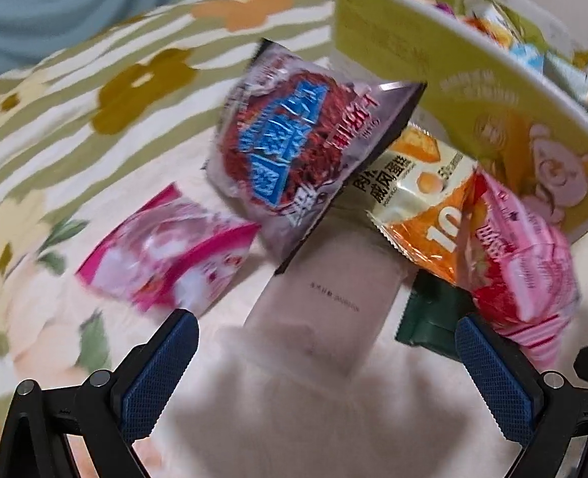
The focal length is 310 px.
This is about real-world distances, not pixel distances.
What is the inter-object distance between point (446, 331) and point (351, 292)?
0.249ft

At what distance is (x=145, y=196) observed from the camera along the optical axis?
231 mm

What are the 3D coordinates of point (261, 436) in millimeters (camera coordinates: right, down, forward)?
(-22, 113, 153)

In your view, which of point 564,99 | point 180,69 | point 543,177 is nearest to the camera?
point 564,99

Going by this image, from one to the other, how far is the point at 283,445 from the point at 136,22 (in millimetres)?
1066

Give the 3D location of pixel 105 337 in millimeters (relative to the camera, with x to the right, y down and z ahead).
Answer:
(-129, 67, 176)

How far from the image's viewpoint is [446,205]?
0.159 meters

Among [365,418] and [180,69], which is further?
[180,69]

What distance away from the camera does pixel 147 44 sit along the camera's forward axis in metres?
0.625

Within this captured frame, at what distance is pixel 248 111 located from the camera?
16.2 cm

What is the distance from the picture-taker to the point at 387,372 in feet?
0.558

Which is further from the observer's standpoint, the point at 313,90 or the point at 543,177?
the point at 543,177

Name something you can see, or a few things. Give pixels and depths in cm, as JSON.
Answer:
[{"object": "dark green packet", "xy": [431, 315], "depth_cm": 18.3}, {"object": "purple-and-blue bag", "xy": [299, 139], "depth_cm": 14.3}, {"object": "orange packet", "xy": [424, 199], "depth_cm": 16.1}, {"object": "pale translucent packet", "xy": [328, 305], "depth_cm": 15.7}, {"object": "pink bag", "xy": [167, 260], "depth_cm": 16.3}, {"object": "green box", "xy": [505, 82], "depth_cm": 14.8}]

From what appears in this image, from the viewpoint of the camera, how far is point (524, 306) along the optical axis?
0.120m

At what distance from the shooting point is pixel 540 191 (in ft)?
0.565

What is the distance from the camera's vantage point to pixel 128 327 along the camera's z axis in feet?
0.591

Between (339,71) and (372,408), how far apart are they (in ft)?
1.012

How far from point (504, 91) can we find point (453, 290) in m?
0.140
